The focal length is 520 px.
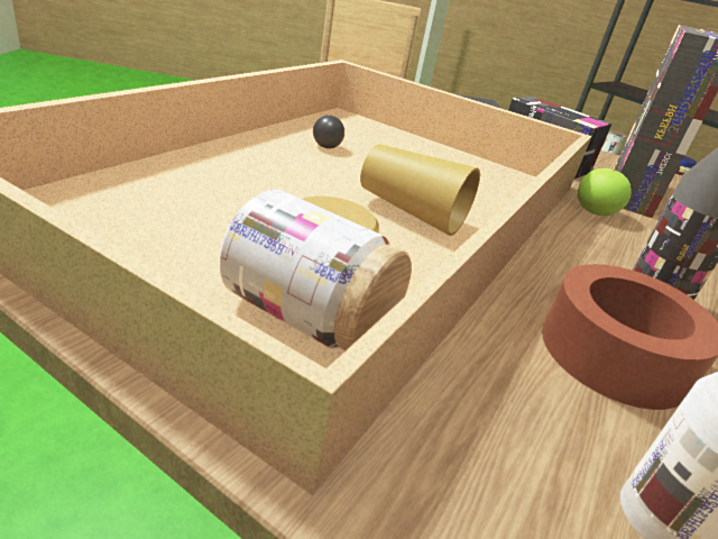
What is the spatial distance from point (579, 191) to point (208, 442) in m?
0.545

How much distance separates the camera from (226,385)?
0.896 feet

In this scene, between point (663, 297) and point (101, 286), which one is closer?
point (101, 286)

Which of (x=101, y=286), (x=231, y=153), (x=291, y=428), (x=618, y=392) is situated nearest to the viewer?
(x=291, y=428)

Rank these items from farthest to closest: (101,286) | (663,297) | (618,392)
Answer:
(663,297) > (618,392) > (101,286)

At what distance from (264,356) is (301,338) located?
0.396ft

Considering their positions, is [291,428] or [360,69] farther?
[360,69]

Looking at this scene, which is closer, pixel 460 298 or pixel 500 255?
pixel 460 298

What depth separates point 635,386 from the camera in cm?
35.9

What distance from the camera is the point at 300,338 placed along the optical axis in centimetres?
36.6

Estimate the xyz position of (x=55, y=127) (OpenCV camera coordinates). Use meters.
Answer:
(-0.278, -0.130, 0.477)

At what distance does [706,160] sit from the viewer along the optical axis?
0.428 m

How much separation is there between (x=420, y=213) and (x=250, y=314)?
21.9 centimetres

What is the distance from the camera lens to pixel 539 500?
0.290 meters

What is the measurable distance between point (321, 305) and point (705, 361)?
0.259 meters

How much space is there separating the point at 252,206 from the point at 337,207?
0.132 m

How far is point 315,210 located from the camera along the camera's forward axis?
0.353 metres

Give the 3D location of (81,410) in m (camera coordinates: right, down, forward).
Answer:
(-0.680, 0.345, 1.276)

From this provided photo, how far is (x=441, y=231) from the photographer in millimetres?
541

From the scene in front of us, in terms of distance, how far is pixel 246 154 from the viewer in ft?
2.070

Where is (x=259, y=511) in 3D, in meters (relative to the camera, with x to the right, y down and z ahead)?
(-0.049, 0.120, 0.258)

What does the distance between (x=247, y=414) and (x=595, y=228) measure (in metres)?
0.503

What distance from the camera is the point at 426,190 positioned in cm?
50.5
